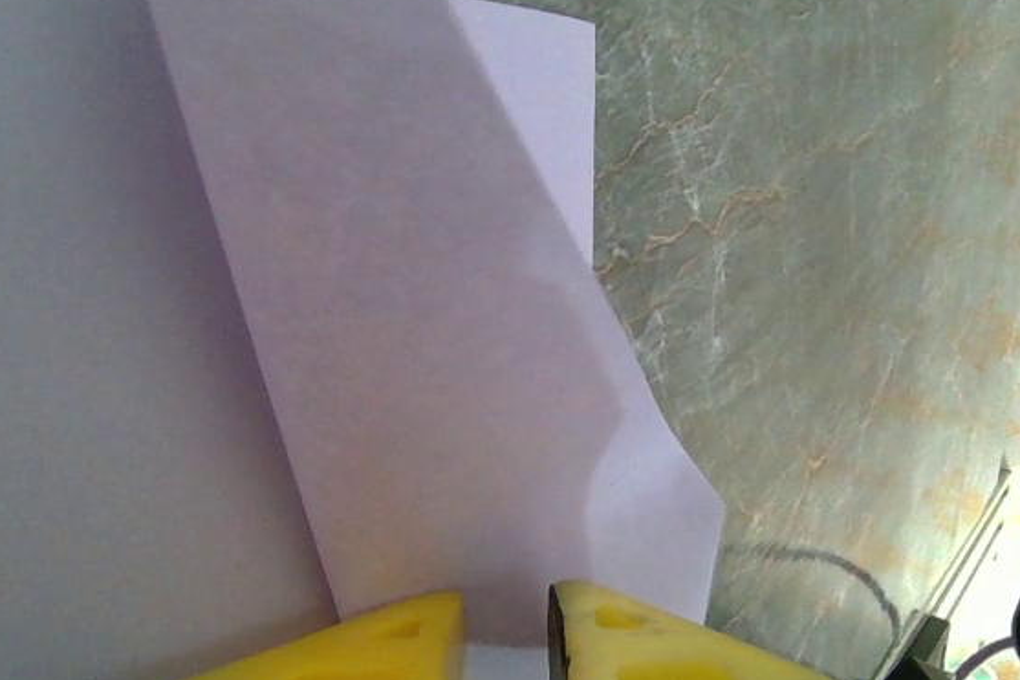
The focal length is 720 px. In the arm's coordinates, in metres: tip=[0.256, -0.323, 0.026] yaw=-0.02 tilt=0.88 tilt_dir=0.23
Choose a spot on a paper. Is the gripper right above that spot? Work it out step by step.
Paper: pixel (480, 444)
Going straight down, the gripper lands at: (447, 590)
Offset right in the image: about 0.008 m
Offset up in the image: about 0.020 m
Image right, in the arm's axes = (cos(yaw), sin(yaw)) = (cos(-0.02), sin(-0.02)) = (1.000, -0.020)
Image up, in the arm's axes = (-sin(yaw), cos(yaw)) = (0.020, 1.000)
Move = offset right * image right + offset up * image up = 0.008 * (1.000, -0.020) + 0.020 * (0.020, 1.000) = (0.008, 0.020) m
New position = tip + move = (0.256, -0.323) + (0.008, 0.020) = (0.264, -0.303) m
Length of the move = sqrt(0.008^2 + 0.020^2) = 0.022 m
Lined up (within 0.02 m)? 0.022 >= 0.02, so no
